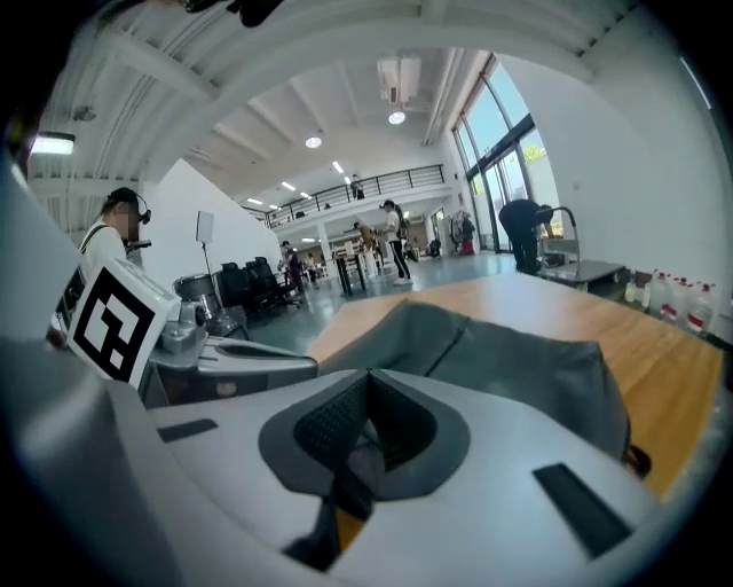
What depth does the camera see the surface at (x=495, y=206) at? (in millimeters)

It's roughly 3806 mm from the lens.

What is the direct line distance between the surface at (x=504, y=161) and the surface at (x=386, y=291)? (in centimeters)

Looks like 408.7 cm.

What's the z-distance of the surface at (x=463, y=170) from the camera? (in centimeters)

I'd say 461.9 cm.

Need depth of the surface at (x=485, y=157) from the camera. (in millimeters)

Depth: 3357 mm.

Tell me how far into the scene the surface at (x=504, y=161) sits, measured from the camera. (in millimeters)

It's 2836 mm away.

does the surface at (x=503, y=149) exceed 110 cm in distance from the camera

Yes.

